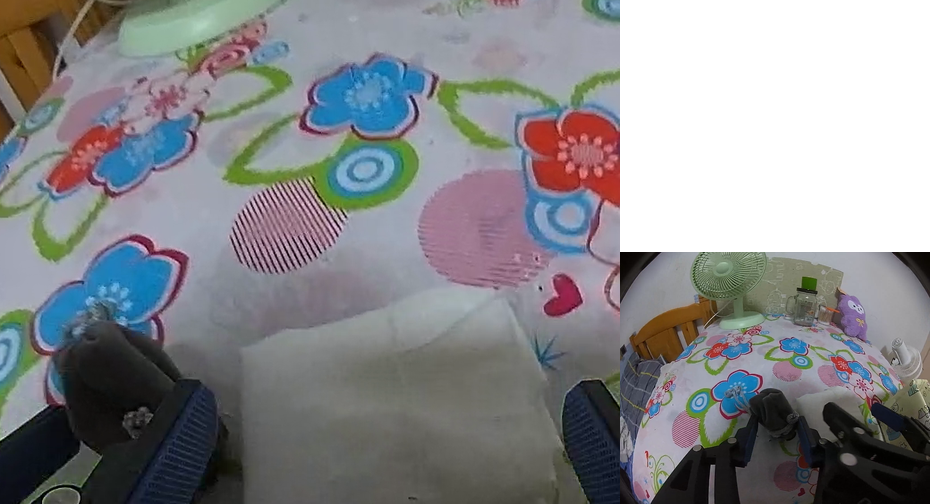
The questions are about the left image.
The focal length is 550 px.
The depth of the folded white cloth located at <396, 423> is 0.14 meters.
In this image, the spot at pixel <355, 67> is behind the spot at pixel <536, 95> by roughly 0.06 meters.
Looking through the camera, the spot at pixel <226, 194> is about 0.27 meters away.
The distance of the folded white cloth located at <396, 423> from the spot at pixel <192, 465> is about 0.06 meters.
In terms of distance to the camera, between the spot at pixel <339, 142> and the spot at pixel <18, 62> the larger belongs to the spot at pixel <18, 62>.
